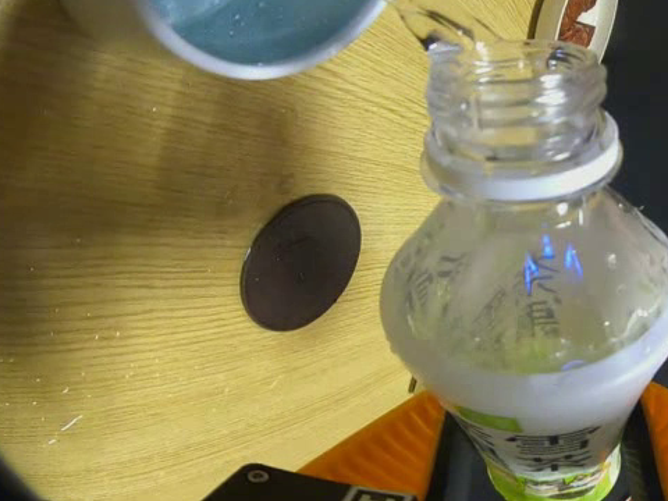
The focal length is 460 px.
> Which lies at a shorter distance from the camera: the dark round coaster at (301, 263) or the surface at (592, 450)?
the surface at (592, 450)
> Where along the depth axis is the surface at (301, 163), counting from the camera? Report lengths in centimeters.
27.4 centimeters
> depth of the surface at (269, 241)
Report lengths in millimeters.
281 millimeters
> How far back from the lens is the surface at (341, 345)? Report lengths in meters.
0.397 meters
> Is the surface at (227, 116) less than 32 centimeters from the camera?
yes
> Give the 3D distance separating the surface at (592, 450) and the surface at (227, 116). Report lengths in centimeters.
21.7 centimeters
